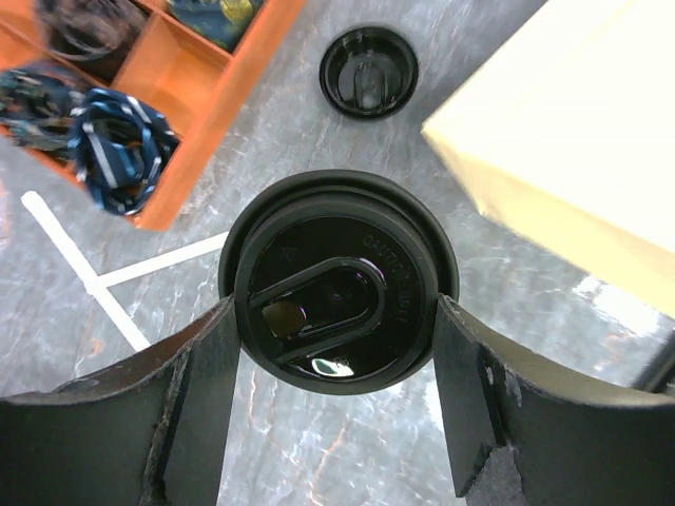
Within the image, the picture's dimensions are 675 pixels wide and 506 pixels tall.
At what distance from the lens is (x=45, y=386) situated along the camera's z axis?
433 mm

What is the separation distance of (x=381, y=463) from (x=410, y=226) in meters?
0.329

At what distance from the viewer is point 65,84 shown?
338 millimetres

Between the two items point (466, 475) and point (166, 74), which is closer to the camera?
point (466, 475)

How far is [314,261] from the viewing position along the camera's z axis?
0.140m

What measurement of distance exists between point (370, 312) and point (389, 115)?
0.890 ft

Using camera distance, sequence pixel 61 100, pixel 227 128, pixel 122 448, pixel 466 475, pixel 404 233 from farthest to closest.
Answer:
pixel 227 128 > pixel 61 100 > pixel 404 233 > pixel 466 475 > pixel 122 448

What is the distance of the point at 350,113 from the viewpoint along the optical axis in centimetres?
36.9

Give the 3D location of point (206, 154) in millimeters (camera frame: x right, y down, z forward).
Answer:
(-133, -97, 398)

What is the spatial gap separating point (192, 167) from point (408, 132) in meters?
0.207

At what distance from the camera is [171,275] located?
416 millimetres

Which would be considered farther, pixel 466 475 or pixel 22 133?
pixel 22 133

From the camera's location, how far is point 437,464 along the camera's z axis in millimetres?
388

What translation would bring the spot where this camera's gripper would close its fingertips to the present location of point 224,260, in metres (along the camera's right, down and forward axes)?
(-0.042, -0.016, 0.000)

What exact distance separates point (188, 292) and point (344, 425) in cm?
20.2

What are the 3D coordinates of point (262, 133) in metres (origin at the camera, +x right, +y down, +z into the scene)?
(-0.080, -0.119, 0.404)

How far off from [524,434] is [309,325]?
88 millimetres

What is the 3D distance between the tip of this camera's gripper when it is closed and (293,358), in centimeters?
2.4

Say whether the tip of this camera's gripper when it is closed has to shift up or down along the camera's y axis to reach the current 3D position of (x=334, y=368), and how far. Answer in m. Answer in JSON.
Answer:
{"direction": "down", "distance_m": 0.022}

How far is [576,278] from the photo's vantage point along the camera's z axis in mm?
372

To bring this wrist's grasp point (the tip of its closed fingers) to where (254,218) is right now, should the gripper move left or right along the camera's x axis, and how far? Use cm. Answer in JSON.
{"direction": "left", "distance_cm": 3.0}

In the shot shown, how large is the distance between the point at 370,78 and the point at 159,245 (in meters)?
0.264

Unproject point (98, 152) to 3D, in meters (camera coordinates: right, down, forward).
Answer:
(-0.206, -0.086, 0.344)

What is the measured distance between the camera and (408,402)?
0.391 meters

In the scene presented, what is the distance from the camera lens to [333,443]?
0.399 metres

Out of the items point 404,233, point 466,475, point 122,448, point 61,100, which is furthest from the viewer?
point 61,100

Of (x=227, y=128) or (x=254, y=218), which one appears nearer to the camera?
(x=254, y=218)
